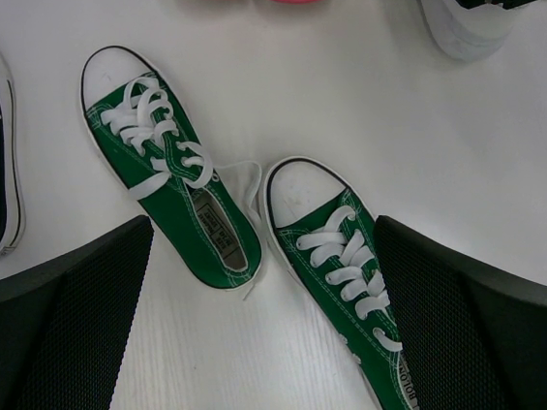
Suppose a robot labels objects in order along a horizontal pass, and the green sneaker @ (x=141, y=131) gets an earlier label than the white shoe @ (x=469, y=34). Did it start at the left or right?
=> left
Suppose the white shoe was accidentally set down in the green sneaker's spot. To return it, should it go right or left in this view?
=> right
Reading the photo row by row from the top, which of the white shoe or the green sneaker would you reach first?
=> the white shoe
